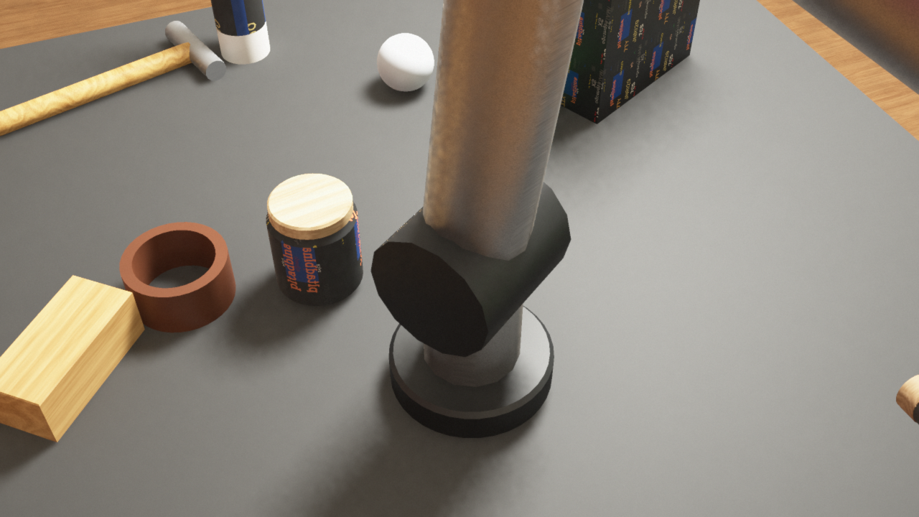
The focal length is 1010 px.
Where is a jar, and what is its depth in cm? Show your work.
Pixel: (314, 239)
Endpoints: (304, 175), (326, 304)
Size in the image = √((326 - 304)² + (304 - 175)²) = 131 px
Actual size ≈ 12.2 cm
Depth = focal length × actual size / size in the image = 1010 × 12.2 / 131 = 94.1 cm
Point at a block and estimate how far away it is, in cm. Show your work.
Pixel: (66, 356)
Endpoints: (8, 425), (115, 288)
Size in the image = √((115 - 8)² + (425 - 288)²) = 174 px
Actual size ≈ 14.3 cm
Depth = focal length × actual size / size in the image = 1010 × 14.3 / 174 = 83.0 cm
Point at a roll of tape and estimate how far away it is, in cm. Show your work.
Pixel: (172, 254)
Endpoints: (132, 292), (229, 260)
Size in the image = √((229 - 132)² + (292 - 260)²) = 102 px
Actual size ≈ 9.0 cm
Depth = focal length × actual size / size in the image = 1010 × 9.0 / 102 = 89.1 cm
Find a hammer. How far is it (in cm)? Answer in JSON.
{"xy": [118, 79], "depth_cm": 117.9}
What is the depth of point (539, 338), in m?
0.878
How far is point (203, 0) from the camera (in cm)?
248.7
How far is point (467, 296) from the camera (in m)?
0.723
